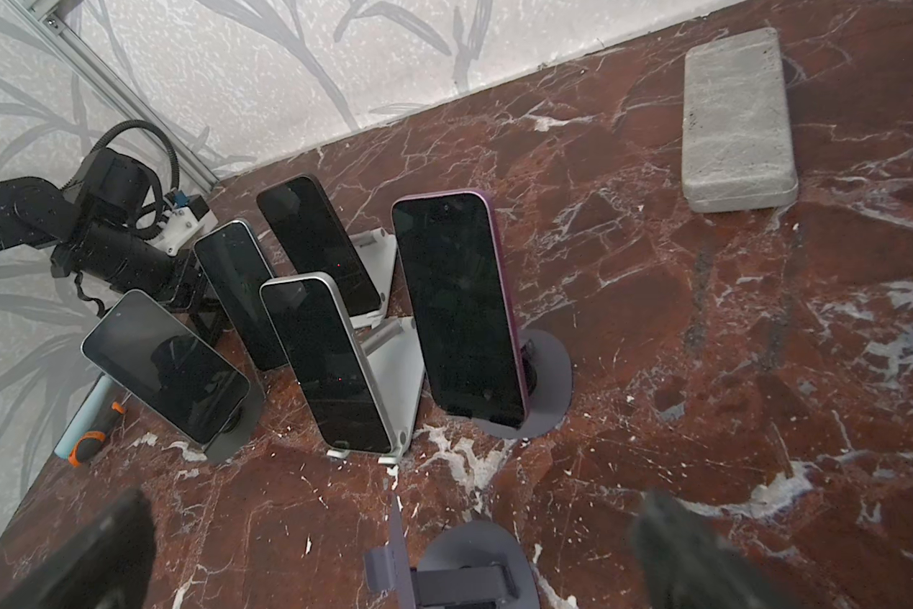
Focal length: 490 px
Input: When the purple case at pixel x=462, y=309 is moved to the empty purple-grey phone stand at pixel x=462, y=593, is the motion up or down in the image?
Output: down
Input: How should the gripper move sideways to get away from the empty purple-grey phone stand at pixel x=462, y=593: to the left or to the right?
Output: left
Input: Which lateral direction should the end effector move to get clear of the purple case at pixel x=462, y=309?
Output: left
